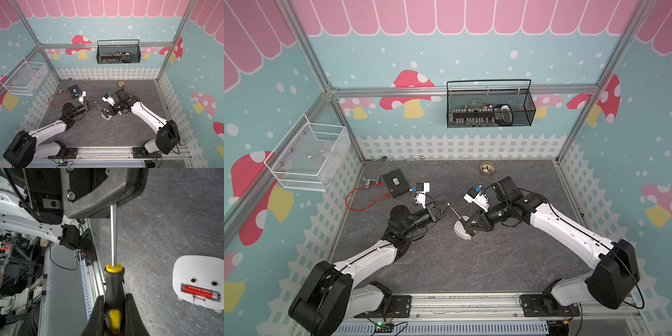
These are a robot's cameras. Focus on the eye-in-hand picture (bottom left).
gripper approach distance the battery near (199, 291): 6.9 centimetres
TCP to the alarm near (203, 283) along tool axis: 7.5 centimetres
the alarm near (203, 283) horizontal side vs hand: right
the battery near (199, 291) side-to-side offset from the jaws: 16.8 centimetres to the right
